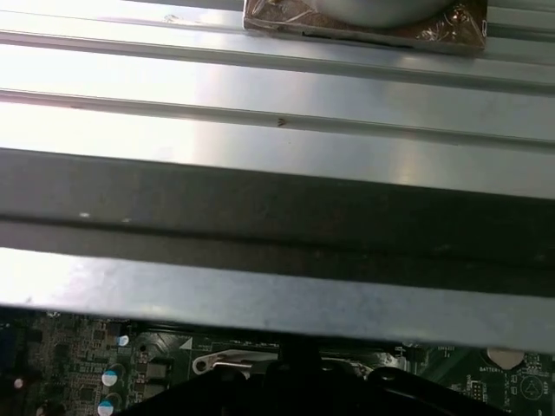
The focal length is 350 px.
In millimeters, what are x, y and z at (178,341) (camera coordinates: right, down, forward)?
(-52, 69, 182)

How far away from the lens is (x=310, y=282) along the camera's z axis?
0.135ft

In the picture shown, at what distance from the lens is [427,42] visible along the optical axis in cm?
22.3

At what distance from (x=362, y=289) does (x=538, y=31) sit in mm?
294

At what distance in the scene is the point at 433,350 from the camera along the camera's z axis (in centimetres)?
18.5

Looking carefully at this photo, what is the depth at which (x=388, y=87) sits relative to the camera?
22.8cm

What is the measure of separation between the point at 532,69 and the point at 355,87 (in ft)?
0.401

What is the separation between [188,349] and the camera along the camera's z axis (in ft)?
0.597

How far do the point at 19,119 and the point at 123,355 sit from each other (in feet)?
0.537

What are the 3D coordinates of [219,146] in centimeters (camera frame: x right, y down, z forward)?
(-3.6, -4.2, 22.2)

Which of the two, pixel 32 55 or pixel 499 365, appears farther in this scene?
pixel 32 55

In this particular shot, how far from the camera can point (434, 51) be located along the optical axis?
0.757 ft

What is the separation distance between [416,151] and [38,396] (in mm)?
260

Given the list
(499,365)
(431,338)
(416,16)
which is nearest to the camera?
(431,338)

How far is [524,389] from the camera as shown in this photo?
184 millimetres

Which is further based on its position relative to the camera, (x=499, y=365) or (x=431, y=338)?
(x=499, y=365)

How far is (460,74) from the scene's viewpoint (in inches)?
9.02

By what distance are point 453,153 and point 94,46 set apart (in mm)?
249

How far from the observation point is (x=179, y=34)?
22.8 cm

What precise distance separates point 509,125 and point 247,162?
0.175 m

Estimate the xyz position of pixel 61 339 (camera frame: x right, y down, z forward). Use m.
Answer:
(-0.114, 0.068, 0.182)

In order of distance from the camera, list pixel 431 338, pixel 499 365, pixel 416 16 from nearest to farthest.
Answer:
pixel 431 338 < pixel 499 365 < pixel 416 16
